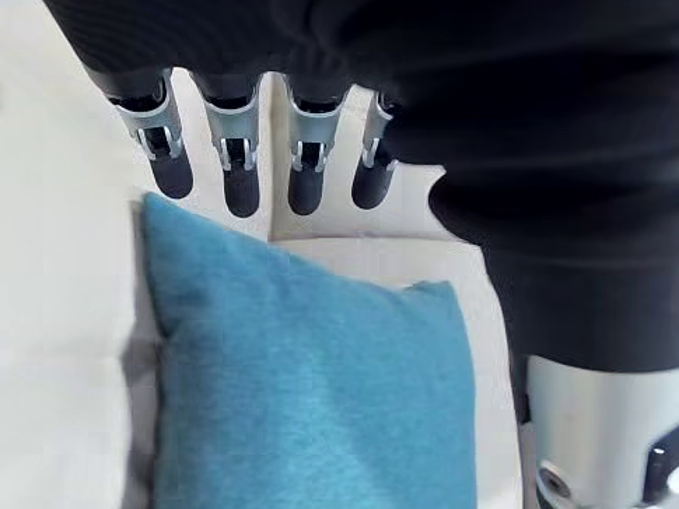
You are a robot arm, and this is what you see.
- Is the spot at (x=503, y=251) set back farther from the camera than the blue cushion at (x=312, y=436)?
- No.
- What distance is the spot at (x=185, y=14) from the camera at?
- 7.4 cm.
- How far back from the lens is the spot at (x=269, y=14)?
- 7.1 cm.
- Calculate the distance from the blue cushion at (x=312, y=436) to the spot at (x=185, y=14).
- 26.9 cm.
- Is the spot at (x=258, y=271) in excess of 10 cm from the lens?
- Yes.
